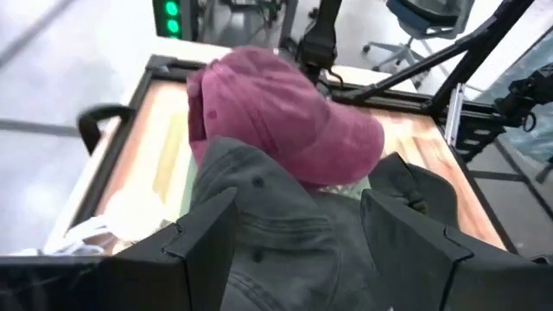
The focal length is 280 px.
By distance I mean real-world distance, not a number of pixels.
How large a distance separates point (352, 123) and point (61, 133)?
5.559 ft

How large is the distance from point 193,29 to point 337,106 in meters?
1.68

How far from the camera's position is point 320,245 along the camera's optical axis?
0.753 ft

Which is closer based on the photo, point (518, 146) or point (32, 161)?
point (32, 161)

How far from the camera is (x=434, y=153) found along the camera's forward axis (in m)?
0.66

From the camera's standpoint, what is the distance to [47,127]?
1487 millimetres

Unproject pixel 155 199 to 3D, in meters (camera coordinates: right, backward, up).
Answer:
(-0.141, -0.320, -0.048)

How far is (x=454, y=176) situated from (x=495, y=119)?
0.987ft

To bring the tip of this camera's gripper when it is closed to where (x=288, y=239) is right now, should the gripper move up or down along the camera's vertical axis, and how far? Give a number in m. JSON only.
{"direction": "down", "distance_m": 0.046}

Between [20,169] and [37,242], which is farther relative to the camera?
[20,169]

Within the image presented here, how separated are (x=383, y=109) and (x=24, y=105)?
1.90m

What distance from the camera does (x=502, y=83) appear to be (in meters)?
2.33

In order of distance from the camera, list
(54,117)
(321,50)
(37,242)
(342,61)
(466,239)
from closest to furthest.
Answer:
(466,239) < (321,50) < (37,242) < (54,117) < (342,61)

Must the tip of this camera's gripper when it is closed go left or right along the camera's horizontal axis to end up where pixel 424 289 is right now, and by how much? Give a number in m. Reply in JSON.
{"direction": "right", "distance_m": 0.026}

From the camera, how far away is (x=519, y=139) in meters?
2.17

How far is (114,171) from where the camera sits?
0.47 metres

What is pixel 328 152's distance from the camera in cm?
31.1

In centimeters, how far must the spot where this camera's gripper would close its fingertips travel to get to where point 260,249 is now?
13.2

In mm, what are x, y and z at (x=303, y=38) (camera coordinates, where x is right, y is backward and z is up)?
(55, -599, 257)

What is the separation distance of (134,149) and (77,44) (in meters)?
2.08

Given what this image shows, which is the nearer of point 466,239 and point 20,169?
point 466,239

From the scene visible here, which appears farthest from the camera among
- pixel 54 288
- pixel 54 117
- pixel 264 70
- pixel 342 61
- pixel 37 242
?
pixel 342 61

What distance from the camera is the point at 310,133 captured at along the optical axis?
299 mm

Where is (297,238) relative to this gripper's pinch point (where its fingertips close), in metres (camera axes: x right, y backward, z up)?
(0.005, -0.113, -0.045)

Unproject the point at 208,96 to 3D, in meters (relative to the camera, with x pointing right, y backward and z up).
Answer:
(-0.067, -0.269, 0.059)

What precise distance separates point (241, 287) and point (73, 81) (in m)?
2.08

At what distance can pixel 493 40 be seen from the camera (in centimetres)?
59.5
